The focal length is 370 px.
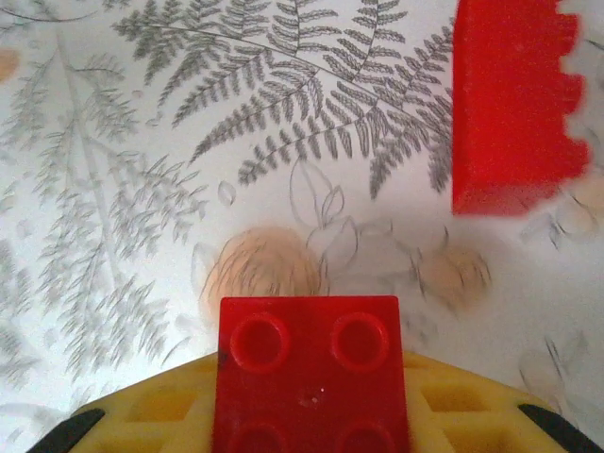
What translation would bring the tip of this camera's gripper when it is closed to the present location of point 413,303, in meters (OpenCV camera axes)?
(0.030, -0.014, 0.012)

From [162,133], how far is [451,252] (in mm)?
112

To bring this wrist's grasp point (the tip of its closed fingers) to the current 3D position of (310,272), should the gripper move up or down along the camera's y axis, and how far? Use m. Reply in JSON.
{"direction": "up", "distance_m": 0.021}

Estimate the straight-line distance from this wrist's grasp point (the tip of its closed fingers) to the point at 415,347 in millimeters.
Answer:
31

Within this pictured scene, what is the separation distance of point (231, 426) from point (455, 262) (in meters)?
0.074

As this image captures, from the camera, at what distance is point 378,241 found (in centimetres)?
11.2

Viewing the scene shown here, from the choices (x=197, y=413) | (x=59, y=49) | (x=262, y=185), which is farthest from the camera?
(x=59, y=49)

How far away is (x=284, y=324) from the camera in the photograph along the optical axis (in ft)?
0.215

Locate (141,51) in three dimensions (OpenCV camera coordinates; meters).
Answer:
(-0.070, -0.074, 0.155)

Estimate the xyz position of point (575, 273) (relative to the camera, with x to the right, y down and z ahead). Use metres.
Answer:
(0.072, 0.012, 0.097)

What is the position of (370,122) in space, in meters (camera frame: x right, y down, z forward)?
(0.022, -0.034, 0.121)

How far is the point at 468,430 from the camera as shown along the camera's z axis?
58 mm

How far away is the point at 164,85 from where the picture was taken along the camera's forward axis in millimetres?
147

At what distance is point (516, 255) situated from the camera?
0.101 meters

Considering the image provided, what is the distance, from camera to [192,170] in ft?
0.441

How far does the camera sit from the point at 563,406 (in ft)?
0.298

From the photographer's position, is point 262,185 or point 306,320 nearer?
point 306,320

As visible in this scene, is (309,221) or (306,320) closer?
(306,320)

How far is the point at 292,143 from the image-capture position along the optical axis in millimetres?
127

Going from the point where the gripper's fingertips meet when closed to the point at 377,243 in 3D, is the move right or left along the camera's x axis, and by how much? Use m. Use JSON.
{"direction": "right", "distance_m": 0.021}

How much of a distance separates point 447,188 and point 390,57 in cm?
5.0

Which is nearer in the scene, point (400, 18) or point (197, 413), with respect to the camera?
point (197, 413)

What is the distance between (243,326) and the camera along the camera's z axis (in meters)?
0.065

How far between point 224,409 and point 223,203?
7.8 centimetres

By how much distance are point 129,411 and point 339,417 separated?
3.6cm

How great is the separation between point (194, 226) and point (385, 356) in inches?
3.45

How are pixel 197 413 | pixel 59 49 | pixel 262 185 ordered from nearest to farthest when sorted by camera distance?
pixel 197 413
pixel 262 185
pixel 59 49
